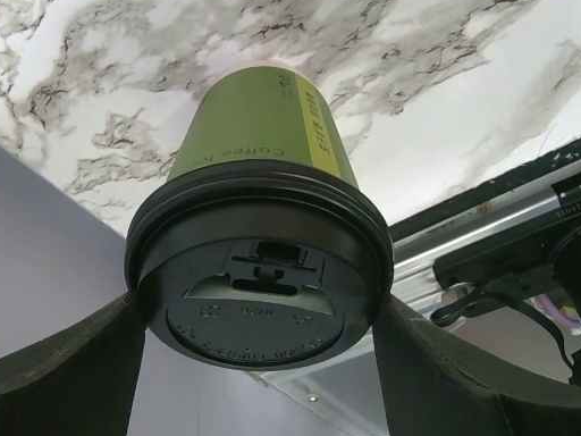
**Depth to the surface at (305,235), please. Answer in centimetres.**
Roughly 11.2 centimetres.

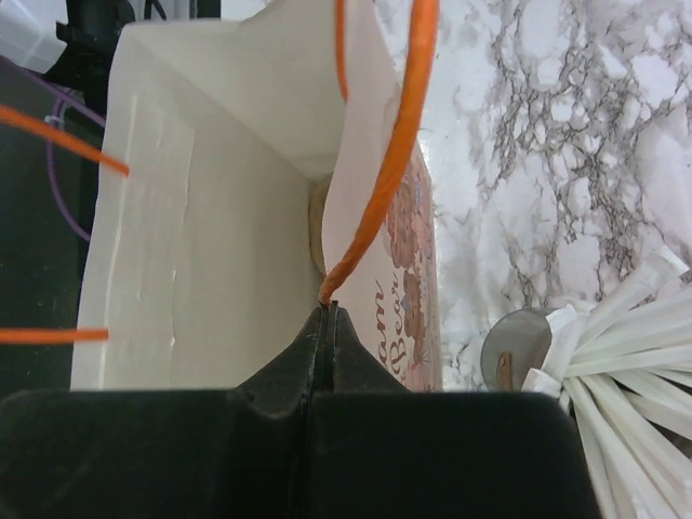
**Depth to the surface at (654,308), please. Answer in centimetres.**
Roughly 22.1 centimetres.

